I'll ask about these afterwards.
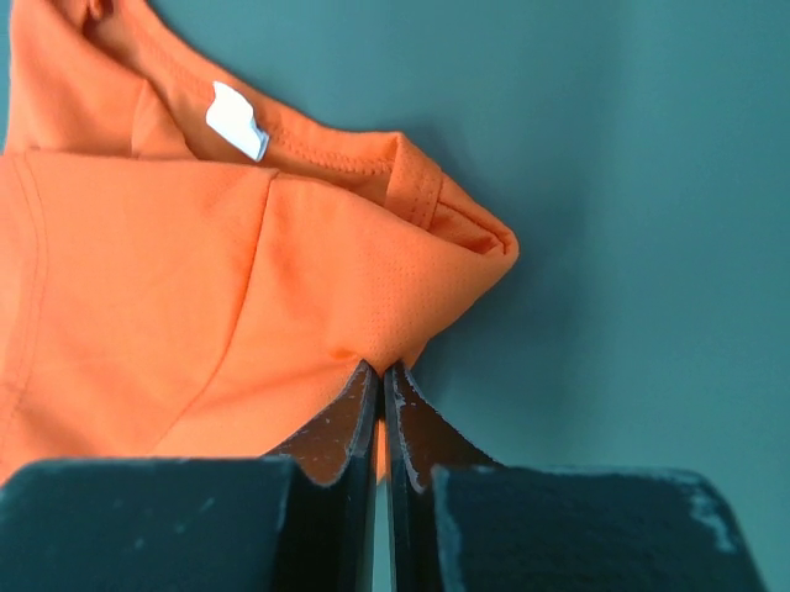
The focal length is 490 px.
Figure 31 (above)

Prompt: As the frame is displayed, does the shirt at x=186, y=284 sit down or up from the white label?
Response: Down

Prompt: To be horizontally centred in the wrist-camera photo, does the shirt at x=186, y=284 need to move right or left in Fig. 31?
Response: Right

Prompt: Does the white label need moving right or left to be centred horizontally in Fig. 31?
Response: Right

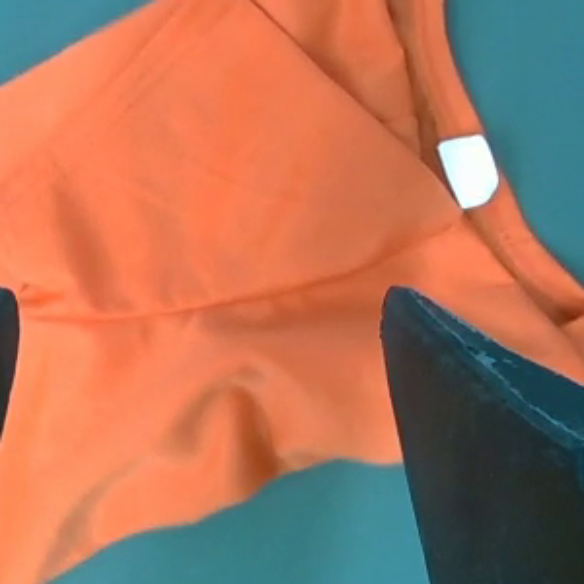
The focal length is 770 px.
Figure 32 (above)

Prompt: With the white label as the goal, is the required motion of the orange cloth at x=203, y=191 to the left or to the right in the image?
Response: Right

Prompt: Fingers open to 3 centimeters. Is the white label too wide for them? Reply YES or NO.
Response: NO

